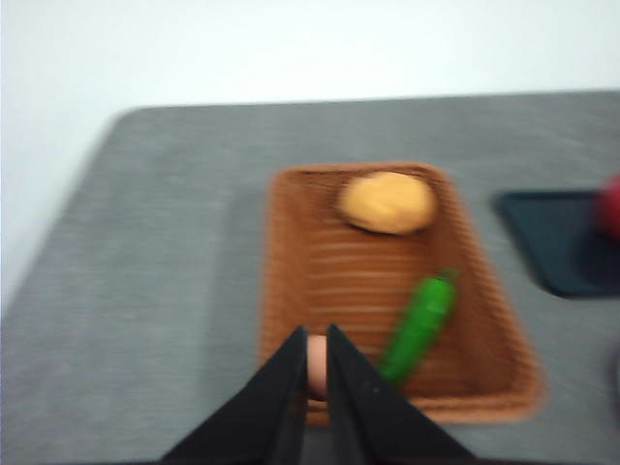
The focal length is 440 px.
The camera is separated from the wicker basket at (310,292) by 43.3 cm.
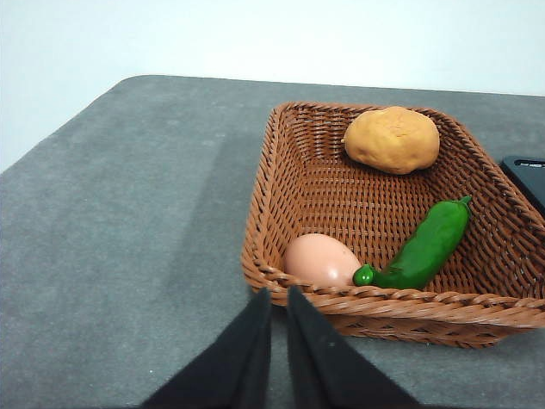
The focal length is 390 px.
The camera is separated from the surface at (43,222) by 34.3 cm.
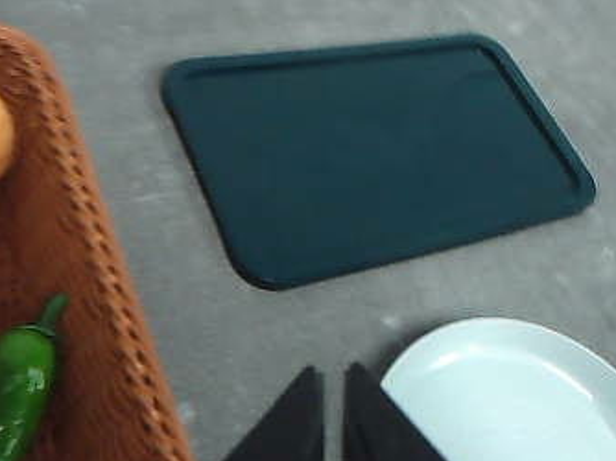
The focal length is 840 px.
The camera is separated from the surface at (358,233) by 48.5 cm.
